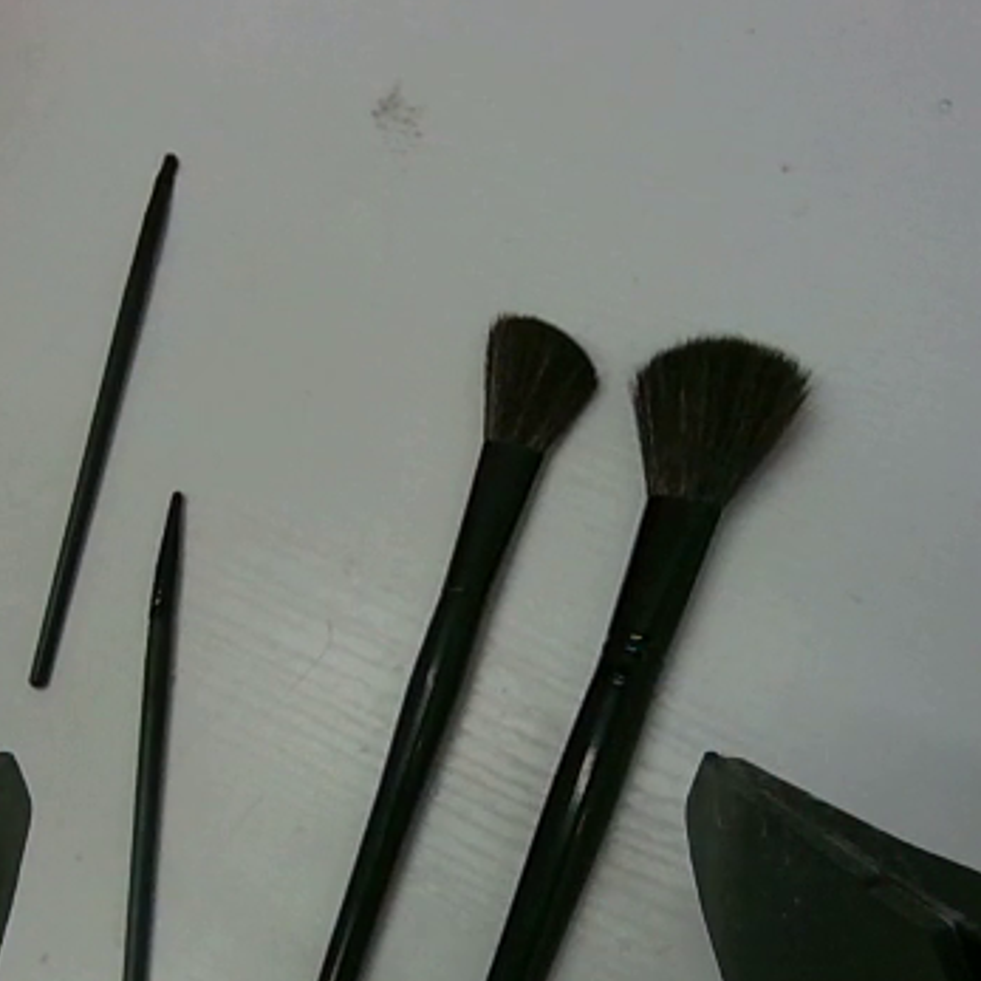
If the thin black pencil at pixel (122, 346) and the larger brush at pixel (713, 400) swapped places, on which side of the thin black pencil at pixel (122, 346) would the larger brush at pixel (713, 400) then be in the image, right or left? Left.
Which side, left or right, should the arm veer to deliberately nudge the larger brush at pixel (713, 400)? Right.
Seen from the wrist camera, should the robot steer its gripper right or left to retreat from the thin black pencil at pixel (122, 346)? Right.
